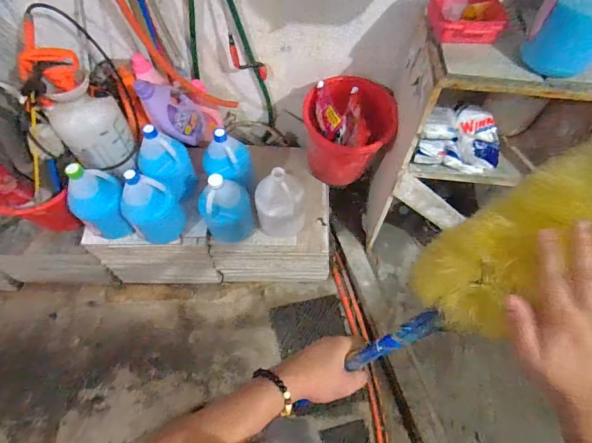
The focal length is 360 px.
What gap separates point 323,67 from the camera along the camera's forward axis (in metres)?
1.20

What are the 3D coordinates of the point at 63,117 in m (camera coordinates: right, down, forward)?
(-0.625, -0.281, 0.980)

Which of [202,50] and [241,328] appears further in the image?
[241,328]

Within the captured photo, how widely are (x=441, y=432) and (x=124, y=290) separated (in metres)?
1.30

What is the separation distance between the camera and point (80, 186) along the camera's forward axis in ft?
3.33

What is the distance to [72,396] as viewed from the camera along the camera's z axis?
1343 mm

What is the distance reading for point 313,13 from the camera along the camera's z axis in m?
1.06

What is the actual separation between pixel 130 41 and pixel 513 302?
1.12 meters

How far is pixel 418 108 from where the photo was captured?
0.92 meters

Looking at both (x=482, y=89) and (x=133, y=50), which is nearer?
(x=482, y=89)

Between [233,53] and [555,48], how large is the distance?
840 millimetres

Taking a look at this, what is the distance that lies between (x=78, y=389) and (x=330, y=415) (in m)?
0.94

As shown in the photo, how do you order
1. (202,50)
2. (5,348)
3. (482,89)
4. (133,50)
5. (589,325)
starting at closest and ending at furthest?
(589,325) < (482,89) < (133,50) < (202,50) < (5,348)

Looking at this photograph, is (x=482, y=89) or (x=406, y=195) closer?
(x=482, y=89)

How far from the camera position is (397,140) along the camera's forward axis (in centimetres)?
111.2

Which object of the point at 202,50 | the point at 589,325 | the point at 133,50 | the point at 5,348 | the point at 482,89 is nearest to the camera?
the point at 589,325

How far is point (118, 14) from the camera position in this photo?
0.96 m

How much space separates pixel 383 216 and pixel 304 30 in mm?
655

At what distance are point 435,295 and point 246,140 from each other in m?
1.19

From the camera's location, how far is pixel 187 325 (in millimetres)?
1470

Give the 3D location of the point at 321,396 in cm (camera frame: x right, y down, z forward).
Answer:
(3.2, 21.4, 44.5)

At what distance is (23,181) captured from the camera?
1089 millimetres

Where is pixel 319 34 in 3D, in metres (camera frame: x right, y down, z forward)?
(0.073, -0.571, 1.108)
